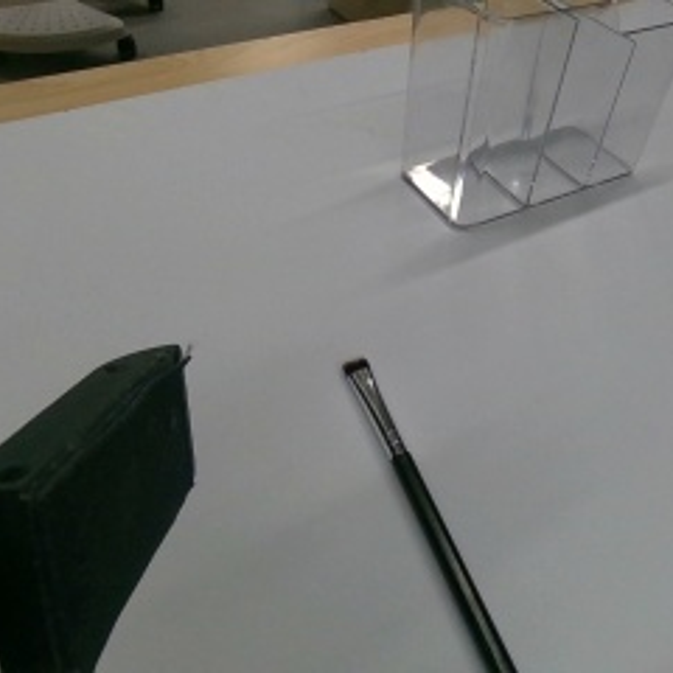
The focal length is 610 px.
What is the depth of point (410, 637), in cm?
17.5
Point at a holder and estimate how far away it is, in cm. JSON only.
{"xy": [539, 74], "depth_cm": 25.6}
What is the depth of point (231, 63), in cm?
45.1
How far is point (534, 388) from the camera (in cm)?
23.9
